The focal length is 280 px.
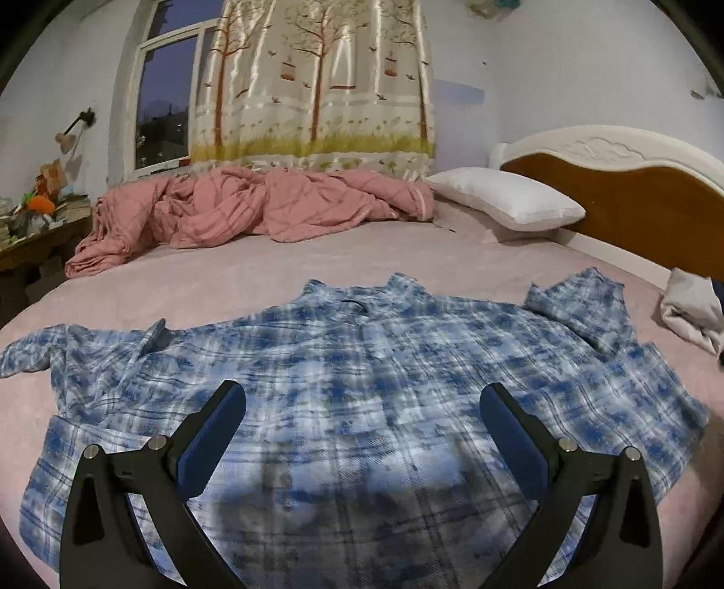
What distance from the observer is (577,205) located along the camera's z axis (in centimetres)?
74.1

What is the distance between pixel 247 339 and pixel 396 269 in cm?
35.9

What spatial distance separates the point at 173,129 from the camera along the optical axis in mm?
1050

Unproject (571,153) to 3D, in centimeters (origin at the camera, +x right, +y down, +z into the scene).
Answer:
(86.0, -60.5, 75.8)

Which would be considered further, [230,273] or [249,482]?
[230,273]

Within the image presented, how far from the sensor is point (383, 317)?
37.2 centimetres

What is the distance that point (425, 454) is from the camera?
5.52 inches

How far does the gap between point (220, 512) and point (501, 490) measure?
157 mm

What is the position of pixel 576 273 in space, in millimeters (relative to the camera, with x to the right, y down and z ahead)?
(565, -77, 560)

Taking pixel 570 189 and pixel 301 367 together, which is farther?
pixel 570 189

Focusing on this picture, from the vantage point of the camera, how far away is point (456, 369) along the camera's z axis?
255mm

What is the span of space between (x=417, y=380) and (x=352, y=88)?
4.189ft

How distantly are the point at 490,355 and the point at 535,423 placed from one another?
216mm

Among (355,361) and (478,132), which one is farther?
(478,132)

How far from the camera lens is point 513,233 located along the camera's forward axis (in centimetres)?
82.9

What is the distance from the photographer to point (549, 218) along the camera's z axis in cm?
72.9

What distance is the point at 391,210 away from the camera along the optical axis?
1.108 meters

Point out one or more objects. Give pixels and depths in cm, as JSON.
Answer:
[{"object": "blue plaid shirt", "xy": [362, 408], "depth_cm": 21.1}, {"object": "bed", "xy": [254, 277], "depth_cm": 54.9}]
